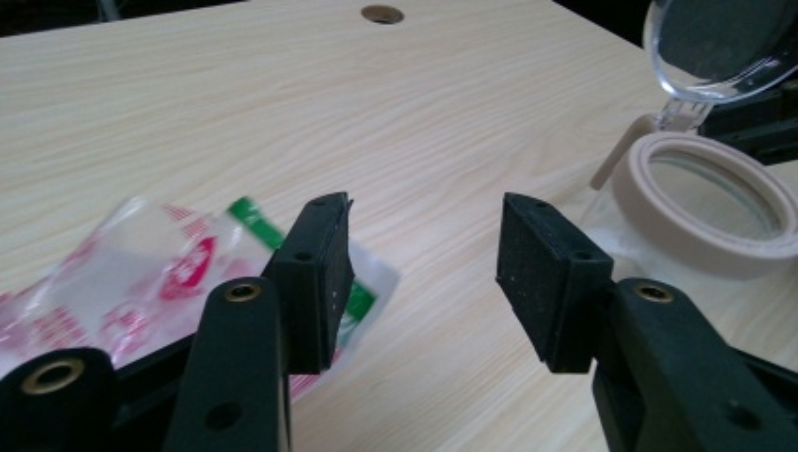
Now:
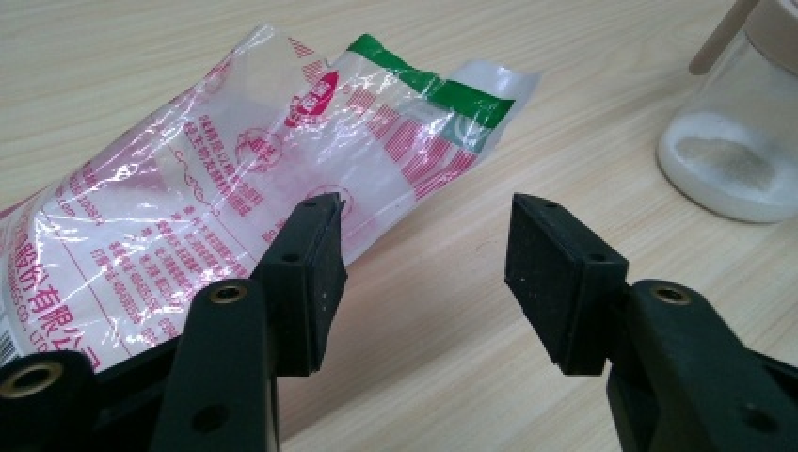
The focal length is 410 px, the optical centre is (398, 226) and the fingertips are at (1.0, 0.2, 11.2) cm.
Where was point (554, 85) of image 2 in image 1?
[460, 191]
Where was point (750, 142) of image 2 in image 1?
[637, 257]
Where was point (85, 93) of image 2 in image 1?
out of view
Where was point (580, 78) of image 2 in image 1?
[487, 181]
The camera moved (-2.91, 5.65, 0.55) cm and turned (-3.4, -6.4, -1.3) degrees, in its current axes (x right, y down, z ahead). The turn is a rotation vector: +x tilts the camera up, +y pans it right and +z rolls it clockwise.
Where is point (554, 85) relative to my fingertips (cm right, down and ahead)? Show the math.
Same point in image 1: (460, 191)
Lens distortion: small
Corrected for the turn = (460, 191) rotated by (3.4, 6.4, 1.3) degrees = (510, 167)
Disparity in y = 167 - 85 = 82 px
Pixels from centre = 167 - 226 = -59 px
Depth = (focal length * move down - pixels from centre * move ahead) / disparity = (410 * 5.65 - (-59) * 0.55) / 82 = (2316.5 - (-32.45)) / 82 = 2348.95 / 82 = 28.6 cm
Right of the camera = (x - centre x) * depth / focal length = (554 - 398) * 28.6 / 410 = 10.9 cm
Down from the camera = (y - centre y) * depth / focal length = (85 - 226) * 28.6 / 410 = -9.8 cm
From the fingertips = (right, down, depth) - fingertips = (10.9, -9.8, 28.6) - (1.0, 0.2, 11.2) = (9.9, -10.0, 17.4) cm
If I closed now, would that point be between the fingertips? no
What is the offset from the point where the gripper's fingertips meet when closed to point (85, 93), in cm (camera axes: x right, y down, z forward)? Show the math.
Same point in image 1: out of view, so can't triangulate
Estimated depth ≈ 25.3 cm
Right of the camera ≈ -19.6 cm
Down from the camera ≈ -8.3 cm
From the fingertips = (right, down, depth) - fingertips = (-19.6, -8.3, 25.3) - (1.0, 0.2, 11.2) = (-20.6, -8.5, 14.1) cm
If I closed now, would that point be between the fingertips? no
